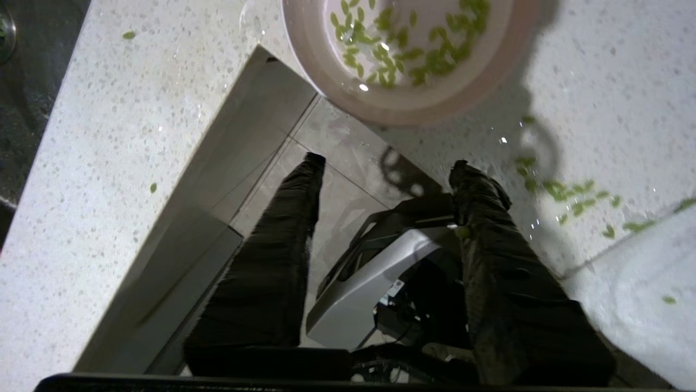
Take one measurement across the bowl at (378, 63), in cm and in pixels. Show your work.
True span ≈ 14.2 cm
Endpoints: (298, 63), (514, 63)
Apparent span = 514 - 298 = 216 px
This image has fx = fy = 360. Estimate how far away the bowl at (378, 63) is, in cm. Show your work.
Depth = focal length · true span / apparent span = 360 · 14.2 / 216 = 23.7 cm
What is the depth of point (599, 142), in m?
0.238
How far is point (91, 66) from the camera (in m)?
0.265
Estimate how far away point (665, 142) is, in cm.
23.2
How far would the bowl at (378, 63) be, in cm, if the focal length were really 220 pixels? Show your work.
Depth = focal length · true span / apparent span = 220 · 14.2 / 216 = 14.5 cm
